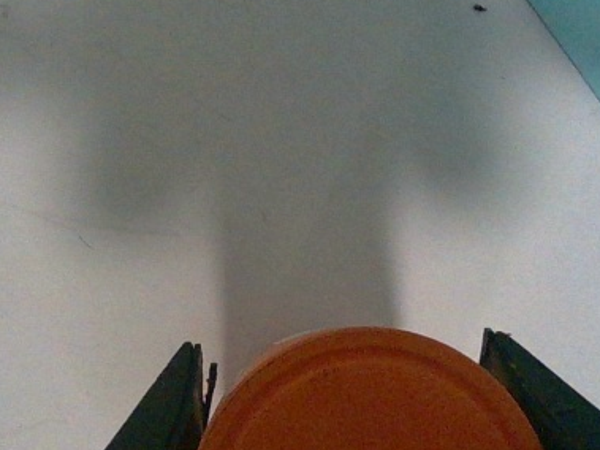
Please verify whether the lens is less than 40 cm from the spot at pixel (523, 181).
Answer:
yes
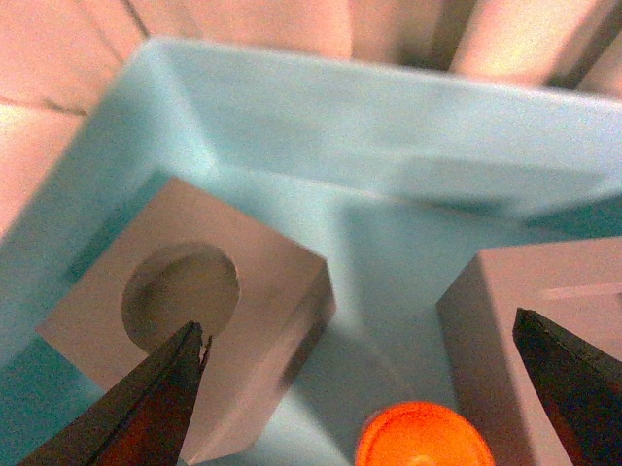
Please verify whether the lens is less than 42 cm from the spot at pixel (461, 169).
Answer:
yes
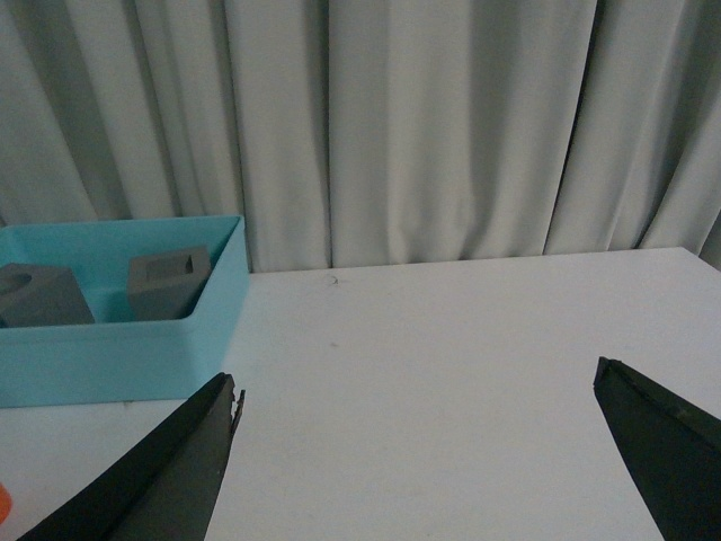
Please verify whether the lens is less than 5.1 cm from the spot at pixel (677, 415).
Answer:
no
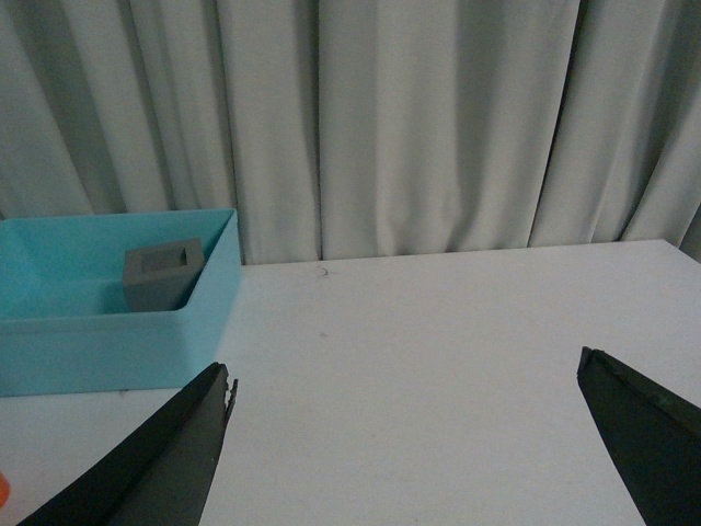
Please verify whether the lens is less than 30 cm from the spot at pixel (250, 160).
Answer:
no
